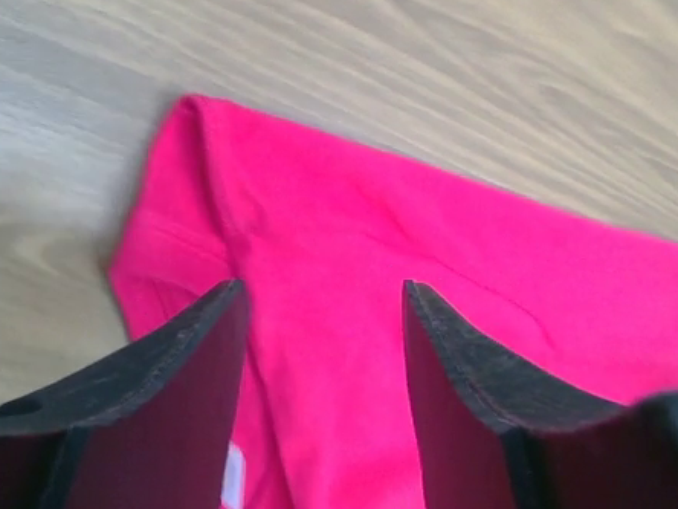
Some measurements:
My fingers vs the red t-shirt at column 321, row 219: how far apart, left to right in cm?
0.6 left

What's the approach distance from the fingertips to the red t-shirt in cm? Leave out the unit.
9.7

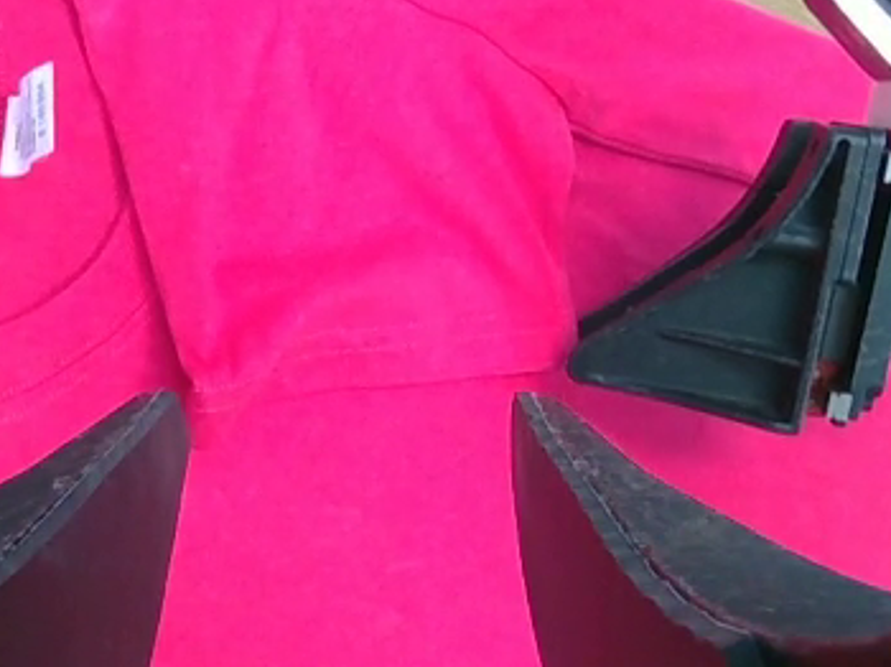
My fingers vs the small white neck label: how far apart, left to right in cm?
8.9 left

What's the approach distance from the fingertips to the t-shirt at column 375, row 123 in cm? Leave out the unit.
19.0

